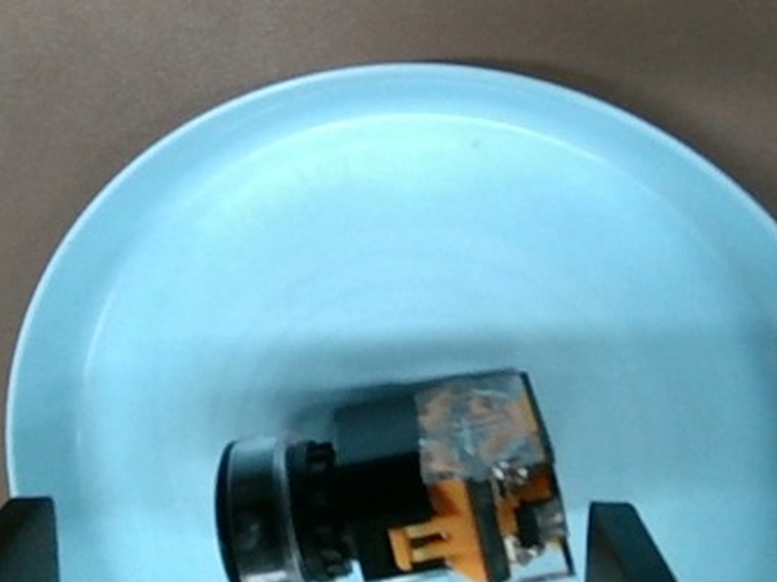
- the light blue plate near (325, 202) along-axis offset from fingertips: 34 mm
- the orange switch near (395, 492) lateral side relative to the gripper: Right
